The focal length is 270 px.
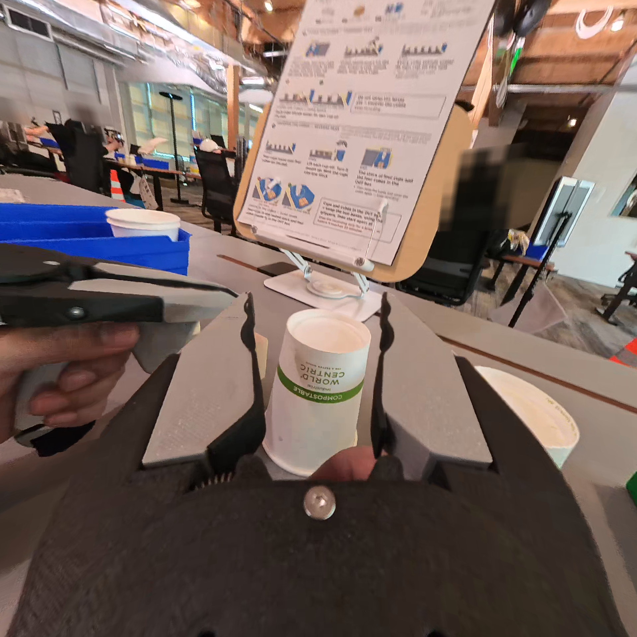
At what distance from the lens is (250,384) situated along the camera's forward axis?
0.260 feet

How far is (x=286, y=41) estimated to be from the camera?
15.832ft

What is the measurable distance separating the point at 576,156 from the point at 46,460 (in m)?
7.384

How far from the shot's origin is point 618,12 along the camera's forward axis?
3.416m

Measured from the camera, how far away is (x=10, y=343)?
12.5 centimetres

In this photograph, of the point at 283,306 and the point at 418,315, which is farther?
the point at 418,315

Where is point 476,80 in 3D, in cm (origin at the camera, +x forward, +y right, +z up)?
(488.9, 289.8, 436.0)

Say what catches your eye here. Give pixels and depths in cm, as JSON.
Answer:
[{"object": "cup", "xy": [320, 389], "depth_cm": 18.2}]

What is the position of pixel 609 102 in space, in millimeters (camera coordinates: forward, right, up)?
(4300, 4689, 3483)

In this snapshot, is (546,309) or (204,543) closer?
(204,543)

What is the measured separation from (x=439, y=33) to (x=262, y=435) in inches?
20.66

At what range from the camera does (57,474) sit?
0.184m

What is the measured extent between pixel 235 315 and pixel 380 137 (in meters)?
0.386

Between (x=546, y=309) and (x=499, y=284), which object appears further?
(x=499, y=284)

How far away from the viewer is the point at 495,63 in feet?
11.985

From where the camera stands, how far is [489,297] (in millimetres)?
3266

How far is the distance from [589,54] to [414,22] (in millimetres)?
6350

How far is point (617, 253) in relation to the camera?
479.3 centimetres
